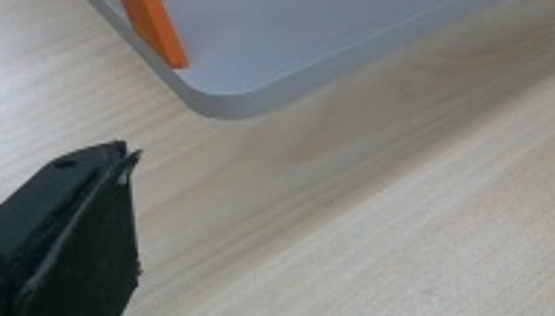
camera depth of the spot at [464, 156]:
22.2 centimeters
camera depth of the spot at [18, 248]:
6.9 centimeters
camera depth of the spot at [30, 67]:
27.1 centimeters
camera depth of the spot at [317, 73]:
25.3 centimeters
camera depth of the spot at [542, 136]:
22.7 centimeters
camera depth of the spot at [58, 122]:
24.5 centimeters
